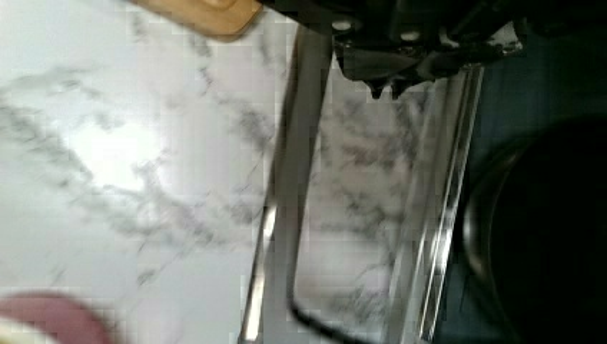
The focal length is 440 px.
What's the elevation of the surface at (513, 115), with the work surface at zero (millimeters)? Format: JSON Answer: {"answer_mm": 36}
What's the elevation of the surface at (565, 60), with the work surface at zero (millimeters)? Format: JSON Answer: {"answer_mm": 33}
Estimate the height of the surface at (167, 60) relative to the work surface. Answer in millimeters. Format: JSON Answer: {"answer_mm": 0}
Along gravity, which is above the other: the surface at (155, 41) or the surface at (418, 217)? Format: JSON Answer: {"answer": "surface at (418, 217)"}
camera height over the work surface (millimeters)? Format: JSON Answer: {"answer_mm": 324}
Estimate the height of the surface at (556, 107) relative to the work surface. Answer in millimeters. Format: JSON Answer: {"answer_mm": 35}
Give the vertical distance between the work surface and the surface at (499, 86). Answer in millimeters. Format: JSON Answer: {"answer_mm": 36}
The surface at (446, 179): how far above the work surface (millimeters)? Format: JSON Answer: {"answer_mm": 40}
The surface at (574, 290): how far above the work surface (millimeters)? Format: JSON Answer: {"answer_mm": 55}
